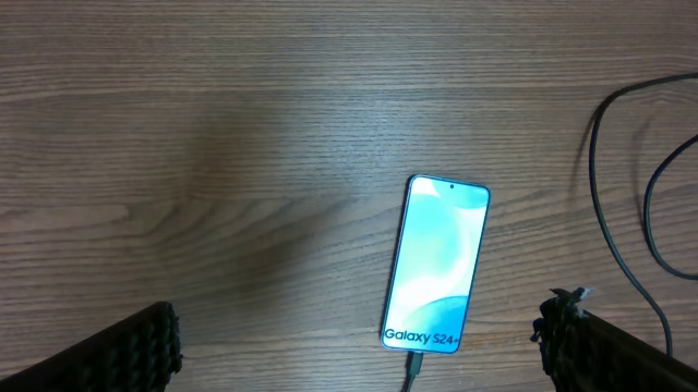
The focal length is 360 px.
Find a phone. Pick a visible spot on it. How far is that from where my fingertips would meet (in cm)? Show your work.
Where the fingertips would meet: pixel (346, 322), depth ≈ 9.5 cm
Phone: pixel (447, 203), depth ≈ 31.0 cm
Ahead = object depth - fingertip depth = 31.0 - 9.5 = 21.5 cm
Right of the fingertips ≈ 8.6 cm
Down from the fingertips ≈ -2.8 cm
Distance = √(ahead² + right² + down²) = √(21.5² + 8.6² + (-2.8)²) = 23.3 cm
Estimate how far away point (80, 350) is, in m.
0.065
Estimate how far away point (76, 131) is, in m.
0.273
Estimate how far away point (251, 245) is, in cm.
30.0
